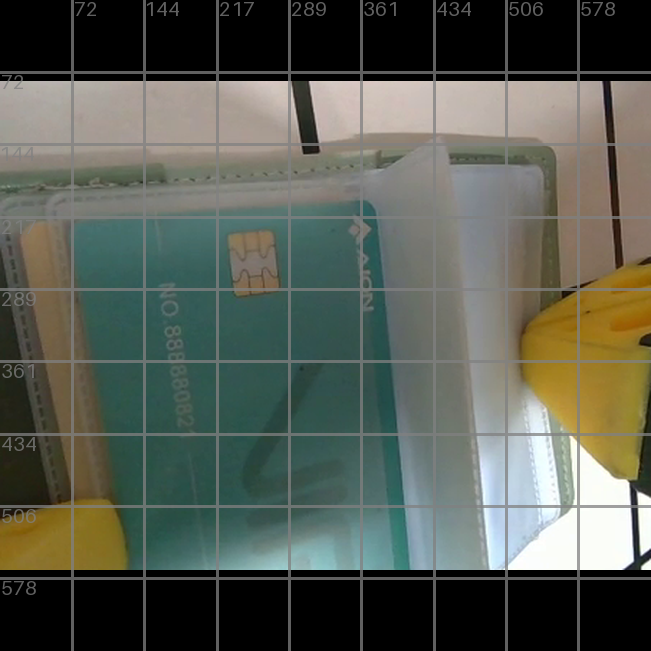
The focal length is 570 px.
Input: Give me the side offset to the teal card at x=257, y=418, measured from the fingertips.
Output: left by 2.4 cm
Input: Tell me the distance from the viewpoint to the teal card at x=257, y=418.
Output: about 10.4 cm
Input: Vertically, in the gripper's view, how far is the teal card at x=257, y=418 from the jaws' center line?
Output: up by 0.9 cm
